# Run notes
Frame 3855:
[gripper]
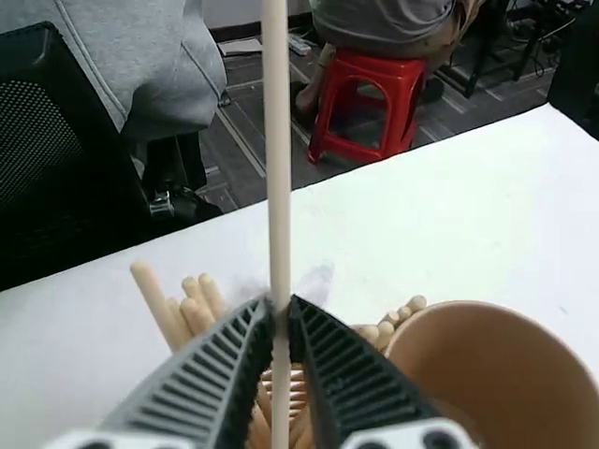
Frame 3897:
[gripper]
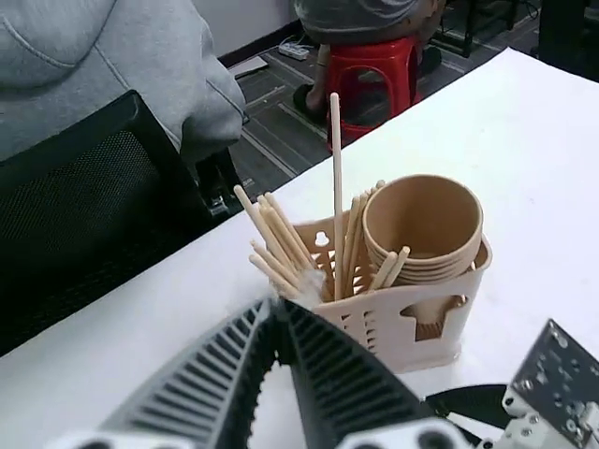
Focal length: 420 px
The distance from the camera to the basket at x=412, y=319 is 0.311 metres.
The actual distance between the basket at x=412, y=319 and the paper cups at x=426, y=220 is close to 0.074 metres.
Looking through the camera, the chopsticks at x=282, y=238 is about 0.312 metres away.
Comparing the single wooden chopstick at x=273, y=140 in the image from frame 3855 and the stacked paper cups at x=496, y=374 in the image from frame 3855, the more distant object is the stacked paper cups.
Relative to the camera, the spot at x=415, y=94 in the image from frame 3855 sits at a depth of 1.285 metres.
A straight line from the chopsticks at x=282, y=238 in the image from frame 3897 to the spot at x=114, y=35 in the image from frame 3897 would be 0.467 metres long.
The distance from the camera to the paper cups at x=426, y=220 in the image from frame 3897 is 0.315 metres.
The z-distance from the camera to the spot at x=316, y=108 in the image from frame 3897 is 1.694 metres.
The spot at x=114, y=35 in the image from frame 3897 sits 0.595 metres from the camera.
